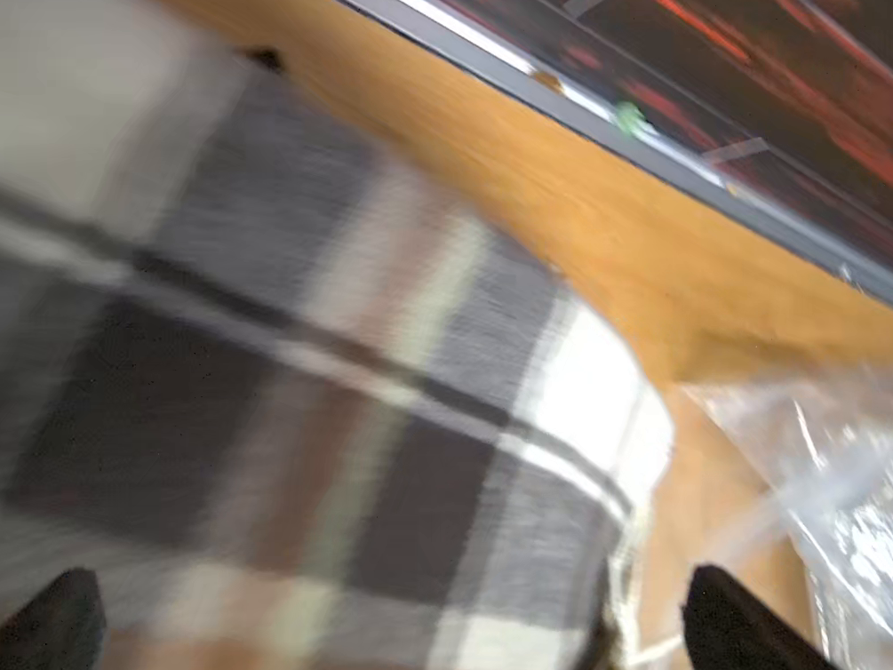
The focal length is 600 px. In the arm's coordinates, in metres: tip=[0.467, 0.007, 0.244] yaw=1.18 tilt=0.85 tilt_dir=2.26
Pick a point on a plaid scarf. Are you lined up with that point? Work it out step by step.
Plaid scarf: pixel (244, 418)
Spot straight below the gripper: (244, 524)
Gap right in the picture ≈ -0.003 m
Gap up in the picture ≈ 0.025 m
Picture right, in the arm's axes = (cos(yaw), sin(yaw)) = (cos(1.18), sin(1.18)) = (0.381, 0.925)
Picture up, in the arm's axes = (-sin(yaw), cos(yaw)) = (-0.925, 0.381)
Move = gap right · picture right + gap up · picture up = -0.003 · (0.381, 0.925) + 0.025 · (-0.925, 0.381) = (-0.024, 0.007) m
New position = tip + move = (0.467, 0.007) + (-0.024, 0.007) = (0.443, 0.014) m
Length of the move = √((-0.024)² + 0.007²) = 0.025 m
Lined up (within 0.02 m)? 0.025 ≥ 0.02, so no
